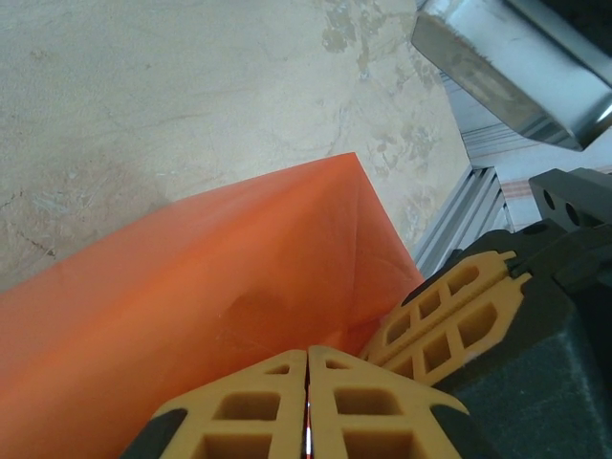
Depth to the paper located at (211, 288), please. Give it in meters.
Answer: About 0.080 m.
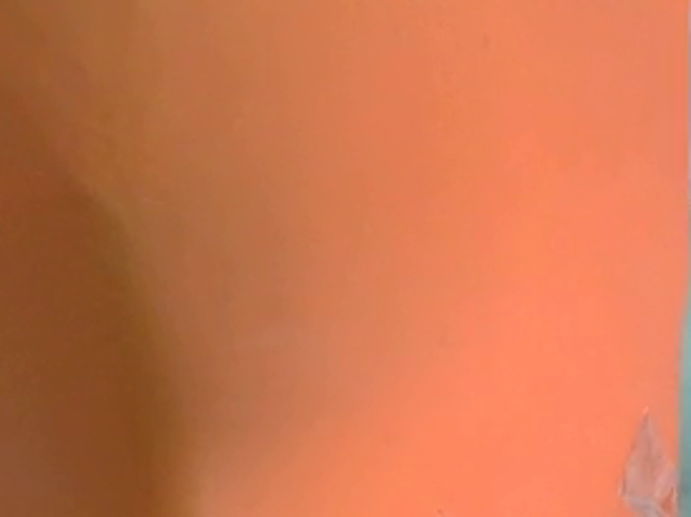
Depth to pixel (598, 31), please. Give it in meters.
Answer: About 0.172 m.
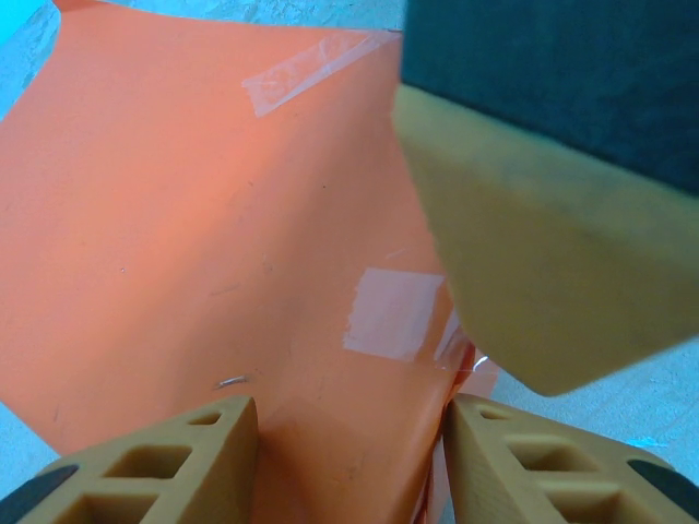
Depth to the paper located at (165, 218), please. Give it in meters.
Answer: About 0.124 m.
